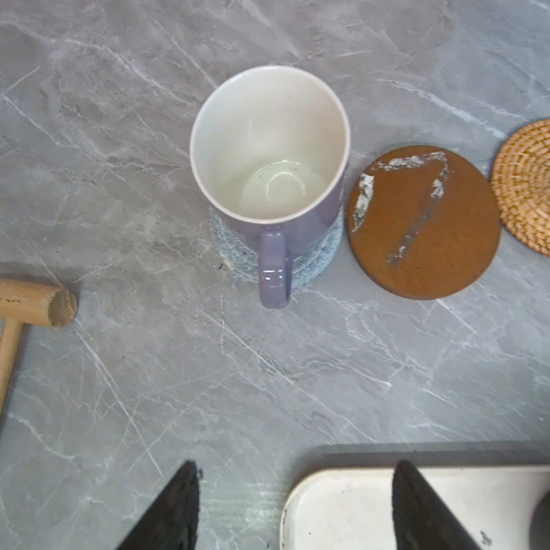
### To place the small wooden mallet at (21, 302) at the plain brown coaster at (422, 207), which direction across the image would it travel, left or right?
right

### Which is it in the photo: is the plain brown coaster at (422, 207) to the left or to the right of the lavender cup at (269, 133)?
right

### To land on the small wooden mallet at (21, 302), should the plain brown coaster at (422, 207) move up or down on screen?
down

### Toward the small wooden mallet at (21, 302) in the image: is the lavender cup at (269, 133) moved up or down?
down

